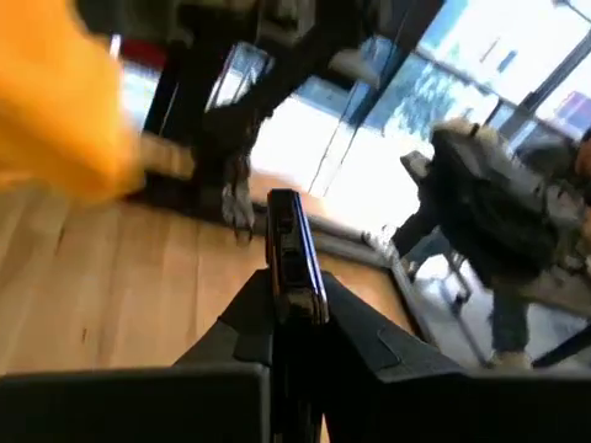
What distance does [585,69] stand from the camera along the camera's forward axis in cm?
374.5

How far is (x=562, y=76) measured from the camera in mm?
3776

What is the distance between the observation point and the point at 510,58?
3670 millimetres

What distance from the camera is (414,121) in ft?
12.86

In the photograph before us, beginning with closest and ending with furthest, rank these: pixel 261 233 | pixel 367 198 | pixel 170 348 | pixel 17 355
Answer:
1. pixel 17 355
2. pixel 170 348
3. pixel 261 233
4. pixel 367 198

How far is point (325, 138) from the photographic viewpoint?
11.309 feet

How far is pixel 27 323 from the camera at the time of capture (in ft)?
1.19

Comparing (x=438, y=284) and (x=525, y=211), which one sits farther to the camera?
(x=438, y=284)

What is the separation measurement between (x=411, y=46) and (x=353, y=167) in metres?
1.18

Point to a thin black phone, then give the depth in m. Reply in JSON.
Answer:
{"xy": [293, 261], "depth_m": 0.097}

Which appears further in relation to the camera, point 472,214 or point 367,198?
point 367,198

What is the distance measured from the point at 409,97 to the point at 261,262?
3.54 metres

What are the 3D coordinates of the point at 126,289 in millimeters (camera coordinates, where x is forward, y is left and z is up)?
(447, 196, -79)

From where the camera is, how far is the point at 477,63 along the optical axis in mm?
3659

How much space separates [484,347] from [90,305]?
233.5cm

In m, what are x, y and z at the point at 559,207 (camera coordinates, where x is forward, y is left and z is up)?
(1.201, -0.749, 0.040)

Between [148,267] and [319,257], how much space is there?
300 millimetres

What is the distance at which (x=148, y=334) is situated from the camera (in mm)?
423
